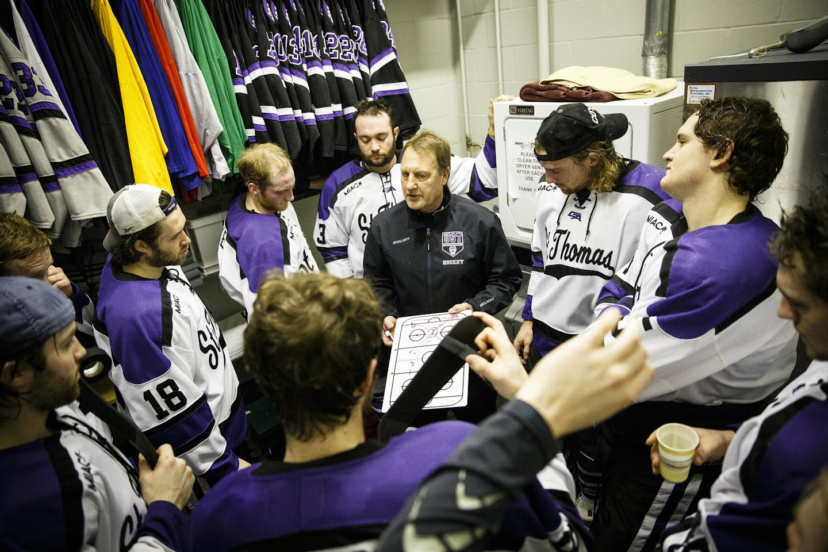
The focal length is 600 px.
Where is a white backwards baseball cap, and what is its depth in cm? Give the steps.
Location: (134, 212)
Edge pixels: (103, 238), (162, 190)
Span in pixels = √((162 − 103)² + (238 − 190)²) = 76 px
Physical span ≈ 20.1 cm
Depth = focal length × physical span / span in pixels = 600 × 20.1 / 76 = 158.7 cm
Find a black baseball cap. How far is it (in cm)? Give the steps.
Location: (576, 130)
Edge pixels: (536, 139), (626, 118)
Span in pixels = √((626 − 536)² + (139 − 118)²) = 92 px
Physical span ≈ 25.7 cm
Depth = focal length × physical span / span in pixels = 600 × 25.7 / 92 = 167.6 cm
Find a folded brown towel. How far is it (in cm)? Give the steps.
Location: (562, 94)
Edge pixels: (520, 91), (614, 96)
Span in pixels = √((614 − 520)² + (96 − 91)²) = 94 px
Physical span ≈ 33.5 cm
Depth = focal length × physical span / span in pixels = 600 × 33.5 / 94 = 213.8 cm
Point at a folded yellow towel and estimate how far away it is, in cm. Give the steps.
Location: (610, 82)
Edge pixels: (541, 80), (675, 87)
Span in pixels = √((675 − 541)² + (87 − 80)²) = 134 px
Physical span ≈ 46.4 cm
Depth = focal length × physical span / span in pixels = 600 × 46.4 / 134 = 207.8 cm
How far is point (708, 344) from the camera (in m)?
1.265
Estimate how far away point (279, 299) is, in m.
0.923
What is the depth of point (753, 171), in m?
1.273
